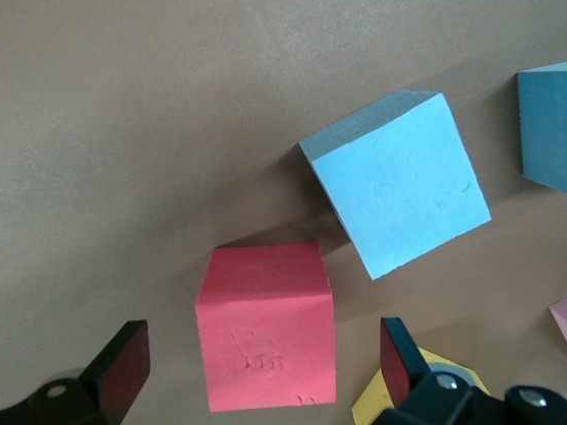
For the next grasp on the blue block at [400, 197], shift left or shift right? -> right
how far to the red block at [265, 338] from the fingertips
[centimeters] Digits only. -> 2
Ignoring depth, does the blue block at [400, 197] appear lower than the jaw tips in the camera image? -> no
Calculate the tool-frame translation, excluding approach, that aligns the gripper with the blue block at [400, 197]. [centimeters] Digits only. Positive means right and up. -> [6, 5]
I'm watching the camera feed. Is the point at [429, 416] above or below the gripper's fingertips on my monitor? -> below
